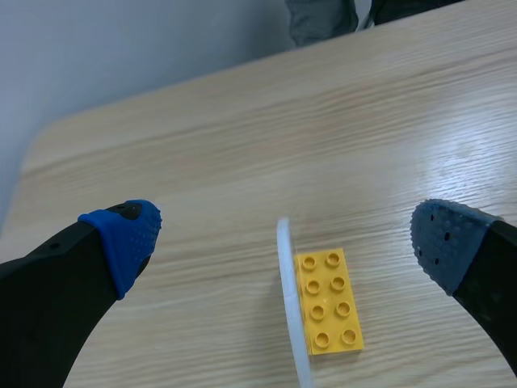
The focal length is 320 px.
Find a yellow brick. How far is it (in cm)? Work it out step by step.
Position in the image: (328, 301)
Endpoints: (320, 250), (336, 352)
Size in the image = √((336 − 320)² + (352 − 250)²) = 103 px
Actual size ≈ 6.4 cm
Depth = focal length × actual size / size in the image = 320 × 6.4 / 103 = 19.9 cm
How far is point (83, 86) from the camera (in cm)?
47.7
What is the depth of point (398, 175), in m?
0.256
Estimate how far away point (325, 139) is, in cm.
29.2
